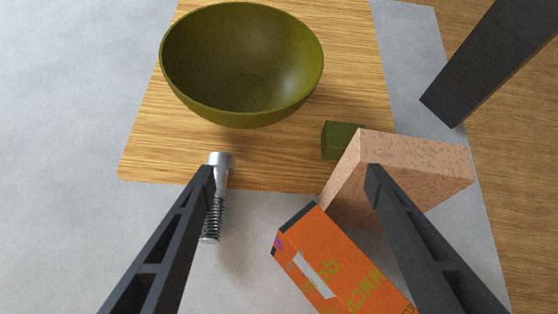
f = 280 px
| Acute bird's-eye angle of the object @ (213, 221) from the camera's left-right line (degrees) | 89 deg |
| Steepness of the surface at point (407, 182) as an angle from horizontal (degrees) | 90 deg |
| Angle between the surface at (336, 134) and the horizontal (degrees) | 0 deg |
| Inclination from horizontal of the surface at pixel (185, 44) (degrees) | 70 deg |
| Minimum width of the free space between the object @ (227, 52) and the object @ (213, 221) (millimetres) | 27 millimetres |
